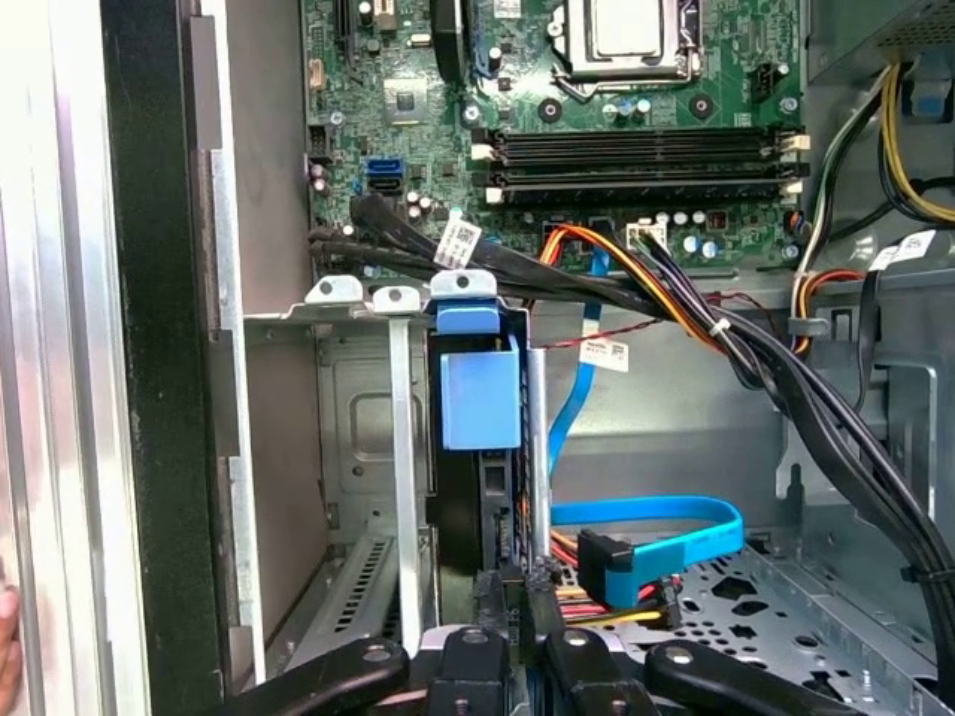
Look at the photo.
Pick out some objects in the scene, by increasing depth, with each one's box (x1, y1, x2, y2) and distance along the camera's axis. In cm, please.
- blue plastic latch: [436, 300, 501, 334]; 15.3 cm
- blue plastic latch: [440, 336, 521, 450]; 15.8 cm
- black memory slot: [486, 172, 794, 206]; 26.5 cm
- silver cpu socket: [548, 0, 704, 94]; 28.3 cm
- green motherboard: [303, 0, 801, 268]; 28.9 cm

